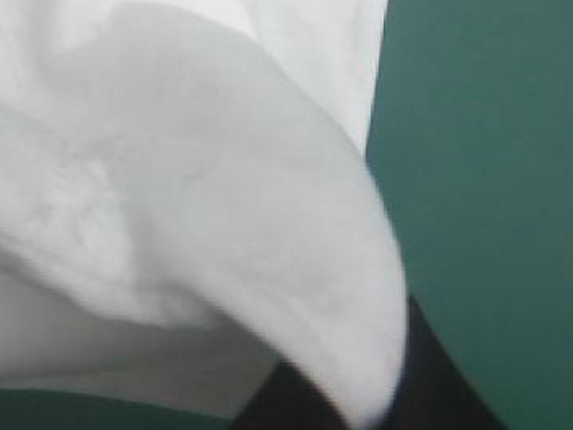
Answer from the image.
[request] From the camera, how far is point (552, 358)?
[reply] As far as I can tell, point (552, 358) is 27.8 cm from the camera.
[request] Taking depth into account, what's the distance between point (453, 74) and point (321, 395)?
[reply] Between point (453, 74) and point (321, 395), the distance is 18.7 cm.
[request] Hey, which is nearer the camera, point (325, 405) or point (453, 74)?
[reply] The nearer to the camera, of point (325, 405) and point (453, 74), is point (325, 405).
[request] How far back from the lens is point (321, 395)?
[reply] The distance between the lens and point (321, 395) is 9.0 cm.
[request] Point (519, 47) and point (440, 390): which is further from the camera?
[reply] For point (519, 47) versus point (440, 390), the deeper object is point (519, 47).
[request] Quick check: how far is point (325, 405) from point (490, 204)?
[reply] Measured in 3D, the distance from point (325, 405) to point (490, 204) is 19.0 cm.
